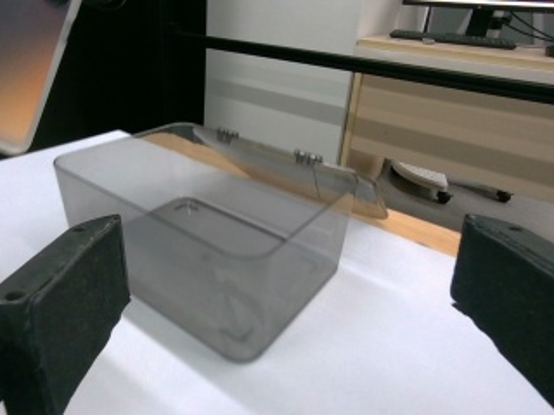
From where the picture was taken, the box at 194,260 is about 24.6 centimetres away.
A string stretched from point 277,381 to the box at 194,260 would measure 10.4 centimetres.
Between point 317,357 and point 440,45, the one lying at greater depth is point 440,45.
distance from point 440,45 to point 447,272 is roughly 121.6 centimetres
